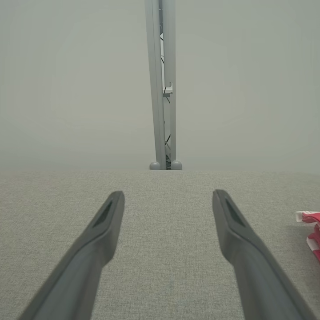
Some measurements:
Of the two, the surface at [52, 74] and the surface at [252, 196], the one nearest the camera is the surface at [252, 196].
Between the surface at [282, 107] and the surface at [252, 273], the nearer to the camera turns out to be the surface at [252, 273].
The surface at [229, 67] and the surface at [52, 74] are 0.525 metres apart.
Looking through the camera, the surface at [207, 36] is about 0.611 metres away.
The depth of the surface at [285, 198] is 0.367 metres.
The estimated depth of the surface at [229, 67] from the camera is 0.637 metres.
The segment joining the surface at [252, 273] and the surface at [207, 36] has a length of 0.667 metres.
